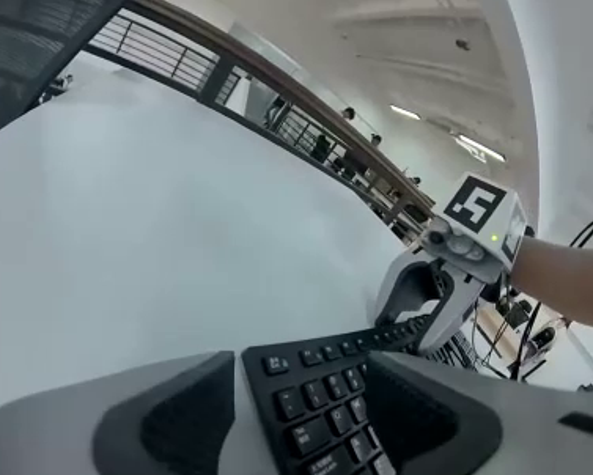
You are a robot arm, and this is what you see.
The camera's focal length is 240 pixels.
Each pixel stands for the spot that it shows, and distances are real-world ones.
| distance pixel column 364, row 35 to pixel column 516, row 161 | 4.2 m |
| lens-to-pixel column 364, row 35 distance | 4.3 m |
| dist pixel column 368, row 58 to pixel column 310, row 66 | 1.5 m |
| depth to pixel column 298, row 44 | 5.0 m |
